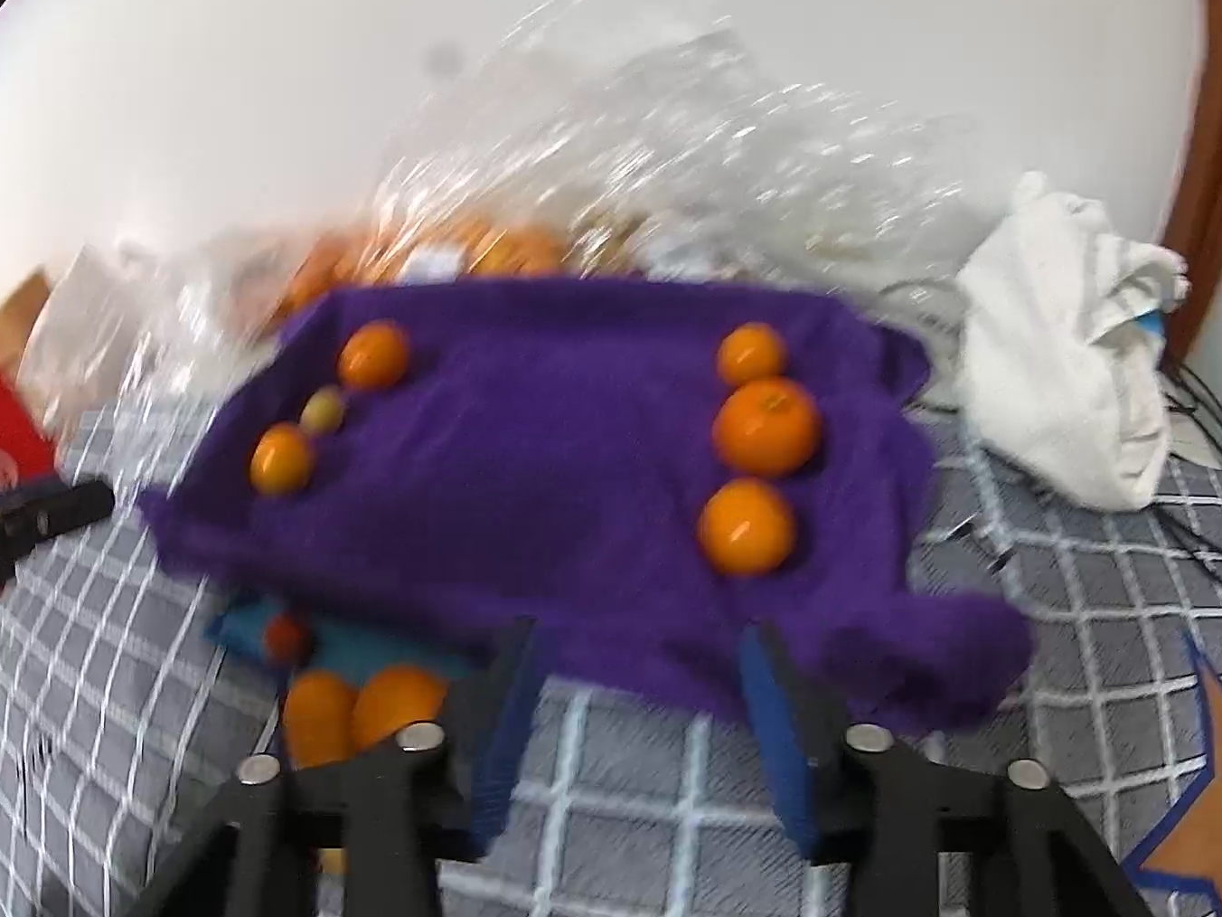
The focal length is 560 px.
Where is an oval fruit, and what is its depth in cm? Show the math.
Position in the image: (747, 524)
Opposite edges: (712, 564), (781, 495)
Size in pixels = √((781 − 712)² + (564 − 495)²) = 98 px
True size ≈ 3.5 cm
Distance from the camera = focal length × true size / size in pixels = 560 × 3.5 / 98 = 20.0 cm
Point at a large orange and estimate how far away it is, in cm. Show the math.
Position in the image: (767, 423)
Opposite edges: (712, 427), (821, 427)
Size in pixels = 821 − 712 = 109 px
True size ≈ 4.6 cm
Distance from the camera = focal length × true size / size in pixels = 560 × 4.6 / 109 = 23.6 cm
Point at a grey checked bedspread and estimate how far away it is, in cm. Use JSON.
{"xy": [642, 904], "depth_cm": 13.8}
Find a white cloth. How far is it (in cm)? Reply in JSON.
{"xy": [1059, 362], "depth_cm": 19.6}
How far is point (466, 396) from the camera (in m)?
0.287
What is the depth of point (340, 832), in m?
0.061
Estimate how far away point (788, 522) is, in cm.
19.7
